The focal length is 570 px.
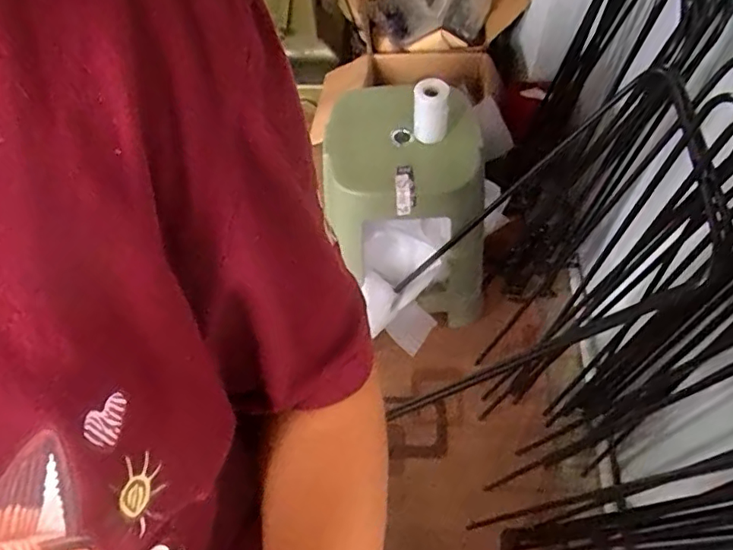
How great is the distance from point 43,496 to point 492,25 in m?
1.570

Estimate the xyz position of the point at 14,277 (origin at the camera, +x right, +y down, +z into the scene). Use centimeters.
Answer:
(-9.2, 0.1, 14.9)

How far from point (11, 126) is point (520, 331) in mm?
1234

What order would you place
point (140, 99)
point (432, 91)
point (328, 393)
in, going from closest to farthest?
point (140, 99) < point (328, 393) < point (432, 91)

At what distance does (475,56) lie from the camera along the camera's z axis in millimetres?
1394

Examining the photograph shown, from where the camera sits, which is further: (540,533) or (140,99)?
(540,533)

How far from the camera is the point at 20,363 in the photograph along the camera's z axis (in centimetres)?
15.3

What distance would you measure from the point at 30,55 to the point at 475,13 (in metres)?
1.460

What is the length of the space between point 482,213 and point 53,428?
96.8cm

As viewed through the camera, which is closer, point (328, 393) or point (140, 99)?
point (140, 99)

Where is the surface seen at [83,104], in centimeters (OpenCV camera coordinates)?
(-7.7, -4.7, 15.4)

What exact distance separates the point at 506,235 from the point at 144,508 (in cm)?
112.9

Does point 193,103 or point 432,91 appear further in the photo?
point 432,91

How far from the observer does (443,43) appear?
146.9 centimetres

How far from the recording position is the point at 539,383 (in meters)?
1.300

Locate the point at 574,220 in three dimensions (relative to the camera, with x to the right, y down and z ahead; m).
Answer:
(0.455, -0.119, 1.239)

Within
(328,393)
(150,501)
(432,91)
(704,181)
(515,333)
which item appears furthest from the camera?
(515,333)

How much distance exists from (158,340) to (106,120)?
72 millimetres

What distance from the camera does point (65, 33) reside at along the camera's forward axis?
14.7 centimetres

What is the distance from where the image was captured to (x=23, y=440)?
0.157 m

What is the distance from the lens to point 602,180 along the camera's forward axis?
106.4cm

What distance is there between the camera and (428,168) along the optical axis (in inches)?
41.69

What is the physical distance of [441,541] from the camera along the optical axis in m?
1.160
